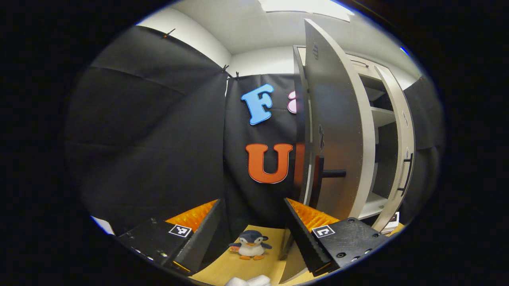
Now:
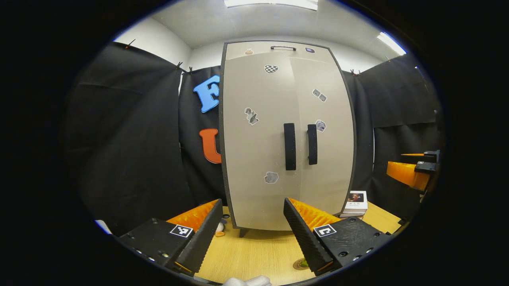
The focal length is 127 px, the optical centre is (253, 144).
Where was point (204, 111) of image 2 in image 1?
[254, 124]
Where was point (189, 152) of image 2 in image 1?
[232, 167]
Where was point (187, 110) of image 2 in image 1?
[233, 120]
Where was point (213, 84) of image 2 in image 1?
[264, 94]
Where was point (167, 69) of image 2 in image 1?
[212, 70]
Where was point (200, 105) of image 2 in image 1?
[248, 115]
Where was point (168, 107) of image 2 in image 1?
[212, 113]
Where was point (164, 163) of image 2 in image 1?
[202, 177]
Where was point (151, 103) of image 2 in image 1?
[194, 105]
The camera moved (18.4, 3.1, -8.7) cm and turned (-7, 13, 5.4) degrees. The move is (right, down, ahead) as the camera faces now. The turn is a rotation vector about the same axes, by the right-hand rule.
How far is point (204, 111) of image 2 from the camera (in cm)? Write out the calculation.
Match in image 1: (254, 124)
Lens distortion: too large to triangulate
Estimated depth ≈ 96.5 cm
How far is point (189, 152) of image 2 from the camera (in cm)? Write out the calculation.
Match in image 1: (232, 167)
Lens distortion: too large to triangulate
Estimated depth ≈ 95.6 cm
